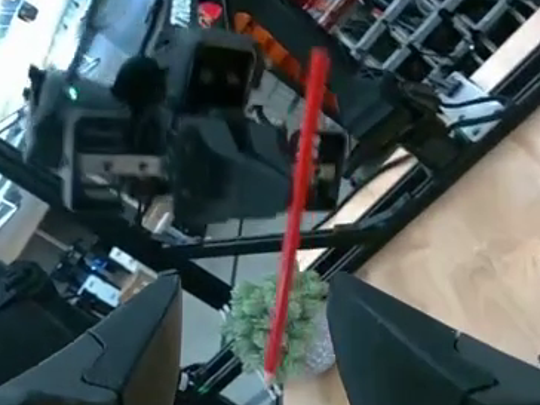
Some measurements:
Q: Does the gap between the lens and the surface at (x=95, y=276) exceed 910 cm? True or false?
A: False.
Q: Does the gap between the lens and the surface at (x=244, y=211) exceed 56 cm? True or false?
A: False.
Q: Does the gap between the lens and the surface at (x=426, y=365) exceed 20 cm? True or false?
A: False.
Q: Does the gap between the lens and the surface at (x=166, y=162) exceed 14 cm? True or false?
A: True.
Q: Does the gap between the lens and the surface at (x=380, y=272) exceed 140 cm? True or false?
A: False.
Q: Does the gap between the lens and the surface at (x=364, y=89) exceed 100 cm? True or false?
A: False.
